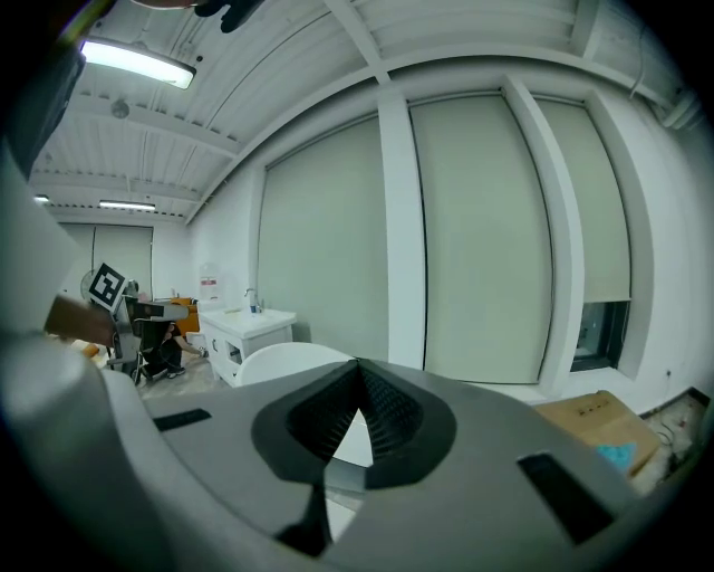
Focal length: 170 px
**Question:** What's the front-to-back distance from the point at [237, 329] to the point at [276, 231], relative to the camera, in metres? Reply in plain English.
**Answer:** That's about 0.70m.

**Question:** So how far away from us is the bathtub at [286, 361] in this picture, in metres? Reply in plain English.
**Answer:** 1.04m, roughly.

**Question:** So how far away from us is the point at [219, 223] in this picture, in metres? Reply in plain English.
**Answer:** Its depth is about 2.16m.

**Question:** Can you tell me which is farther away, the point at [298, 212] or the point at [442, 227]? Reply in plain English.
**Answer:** I think the point at [298, 212].

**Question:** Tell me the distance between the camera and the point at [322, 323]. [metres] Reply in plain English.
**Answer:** It's 1.48m away.

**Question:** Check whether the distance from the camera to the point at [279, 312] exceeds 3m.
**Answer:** nope

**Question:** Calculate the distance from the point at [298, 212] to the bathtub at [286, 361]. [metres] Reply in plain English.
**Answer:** About 1.34m.

